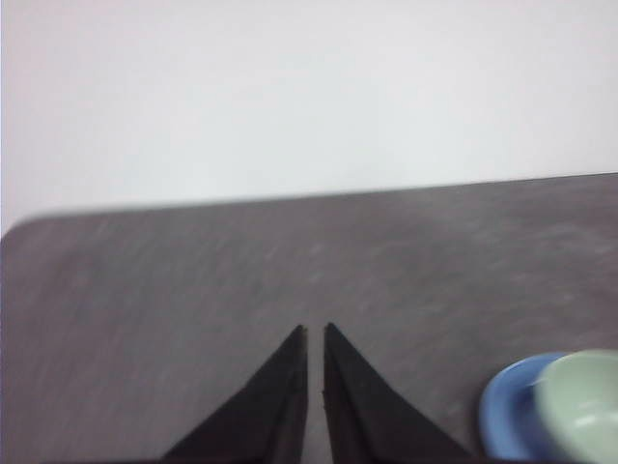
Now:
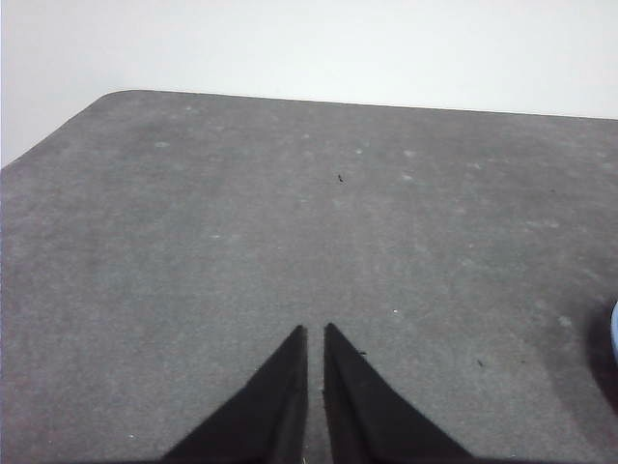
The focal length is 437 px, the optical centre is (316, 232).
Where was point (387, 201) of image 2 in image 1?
[301, 308]
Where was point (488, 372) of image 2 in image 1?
out of view
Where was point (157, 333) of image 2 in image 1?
out of view
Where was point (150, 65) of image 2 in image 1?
[56, 193]
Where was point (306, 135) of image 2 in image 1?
[220, 245]
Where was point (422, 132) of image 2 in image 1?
[324, 224]
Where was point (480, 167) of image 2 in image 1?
[376, 255]
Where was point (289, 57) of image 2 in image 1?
[194, 169]
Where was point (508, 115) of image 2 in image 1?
[395, 193]
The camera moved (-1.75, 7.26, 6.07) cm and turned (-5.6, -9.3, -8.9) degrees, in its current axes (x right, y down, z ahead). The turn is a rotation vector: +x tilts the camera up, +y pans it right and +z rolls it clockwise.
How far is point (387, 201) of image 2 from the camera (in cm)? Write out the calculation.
In image 1: (301, 308)
Lens distortion: small
With the camera's turn undone = (301, 308) rotated by (5.6, 9.3, 8.9) degrees = (364, 267)
Disparity in y = 267 - 201 = 66 px
Pixels from centre = 267 - 232 = 35 px
Depth = (focal length × move down - pixels from centre × move ahead) / disparity = (437 × 7.26 - 35 × 6.07) / 66 = (3172.62 - 212.45) / 66 = 2960.17 / 66 = 44.9 cm
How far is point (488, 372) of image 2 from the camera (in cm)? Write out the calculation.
In image 1: out of view, so can't triangulate
Depth ≈ 26.9 cm
